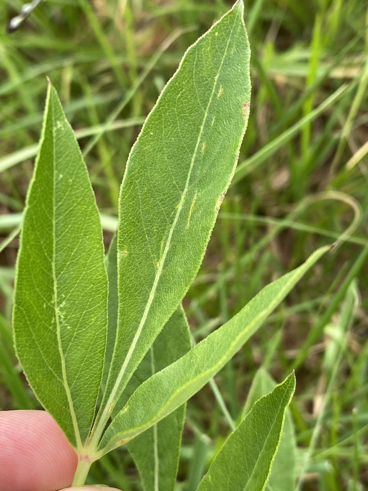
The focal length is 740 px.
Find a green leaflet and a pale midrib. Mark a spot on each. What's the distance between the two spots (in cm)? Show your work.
Green leaflet: at (62, 280), depth ≈ 14.2 cm
Pale midrib: at (164, 256), depth ≈ 15.2 cm
Gap across the image ≈ 2.0 cm
Depth gap = 15.2 − 14.2 = 1.0 cm
Total distance = √(gap across the image² + depth gap²) = √(2.0² + 1.0²) = 2.2 cm
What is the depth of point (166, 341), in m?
0.175
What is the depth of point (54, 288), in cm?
14.2
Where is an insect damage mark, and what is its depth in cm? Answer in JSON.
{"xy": [191, 209], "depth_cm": 15.0}
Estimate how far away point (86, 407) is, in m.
0.152
